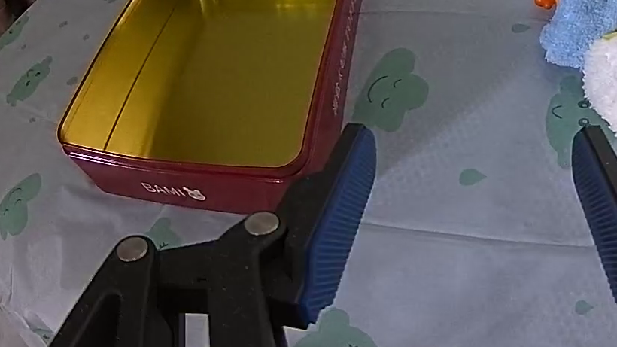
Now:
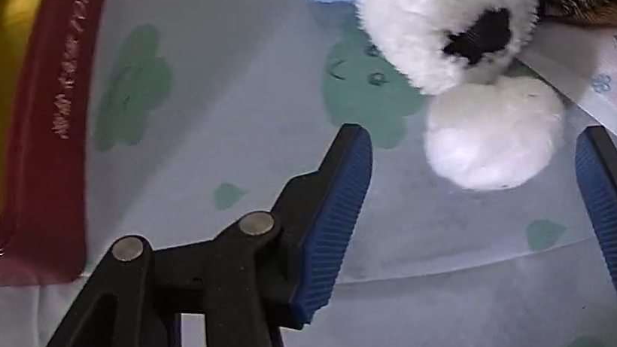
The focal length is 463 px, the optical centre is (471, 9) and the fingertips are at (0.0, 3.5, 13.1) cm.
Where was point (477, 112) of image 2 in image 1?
out of view
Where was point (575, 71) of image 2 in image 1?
out of view
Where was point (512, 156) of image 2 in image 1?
out of view
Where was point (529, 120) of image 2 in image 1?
out of view
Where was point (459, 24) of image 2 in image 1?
out of view
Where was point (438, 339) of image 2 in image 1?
[597, 288]
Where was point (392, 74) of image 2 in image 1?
[596, 121]
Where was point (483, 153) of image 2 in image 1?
out of view
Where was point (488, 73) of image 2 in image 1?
out of view
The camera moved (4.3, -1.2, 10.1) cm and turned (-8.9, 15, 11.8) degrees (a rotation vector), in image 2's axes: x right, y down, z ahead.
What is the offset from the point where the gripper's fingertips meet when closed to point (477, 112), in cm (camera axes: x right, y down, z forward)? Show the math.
In image 1: out of view, so can't triangulate
Depth ≈ 14.1 cm
Right of the camera = (x - centre x) × depth / focal length = (477 - 471) × 14.1 / 463 = 0.2 cm
Down from the camera = (y - centre y) × depth / focal length = (112 - 9) × 14.1 / 463 = 3.1 cm
Offset = (right, down, depth) - fingertips = (0.2, 3.1, 14.1) - (0.0, 3.5, 13.1) = (0.2, -0.4, 1.0) cm
Between the fingers? maybe
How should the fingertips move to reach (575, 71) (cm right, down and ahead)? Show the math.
In image 1: out of view, so can't triangulate
Depth ≈ 18.0 cm
Right of the camera ≈ 4.2 cm
Down from the camera ≈ 2.5 cm
Offset = (right, down, depth) - fingertips = (4.2, 2.5, 18.0) - (0.0, 3.5, 13.1) = (4.2, -1.0, 4.9) cm
Between the fingers? no
